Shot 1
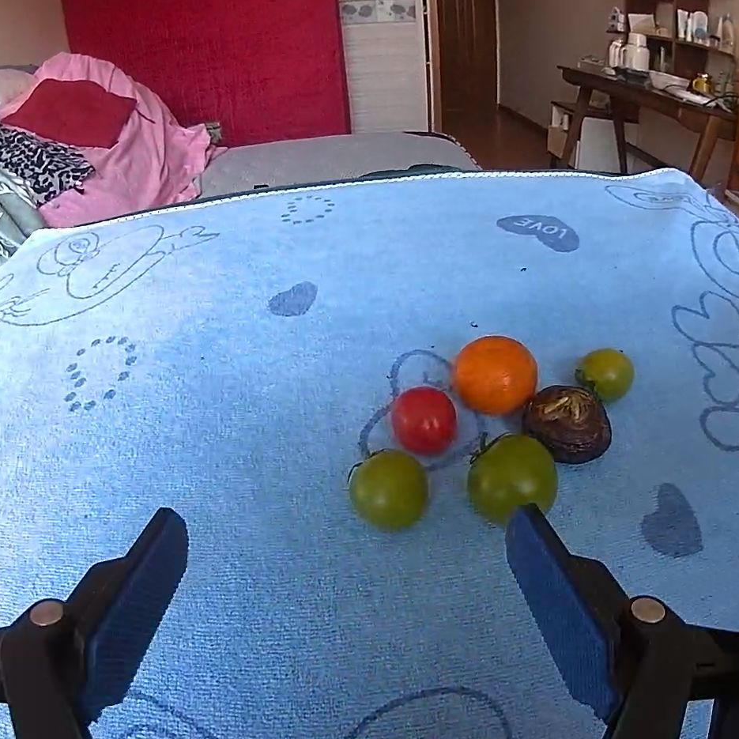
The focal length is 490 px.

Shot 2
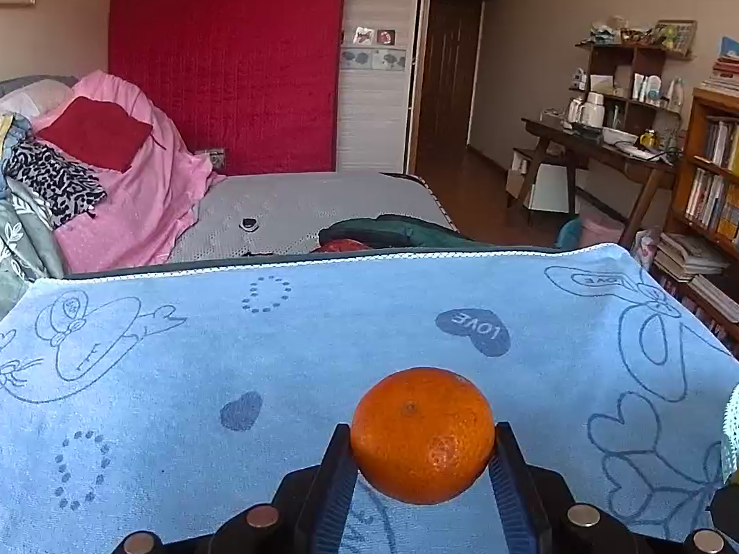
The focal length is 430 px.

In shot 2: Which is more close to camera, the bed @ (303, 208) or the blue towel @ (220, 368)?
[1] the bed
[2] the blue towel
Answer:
[2] the blue towel
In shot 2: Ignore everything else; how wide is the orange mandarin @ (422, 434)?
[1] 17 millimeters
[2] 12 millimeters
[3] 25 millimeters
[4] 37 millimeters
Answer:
[4] 37 millimeters
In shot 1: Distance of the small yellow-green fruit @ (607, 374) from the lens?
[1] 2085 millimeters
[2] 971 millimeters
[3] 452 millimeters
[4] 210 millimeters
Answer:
[4] 210 millimeters
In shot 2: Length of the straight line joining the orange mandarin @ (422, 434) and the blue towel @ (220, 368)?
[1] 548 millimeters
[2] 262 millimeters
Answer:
[2] 262 millimeters
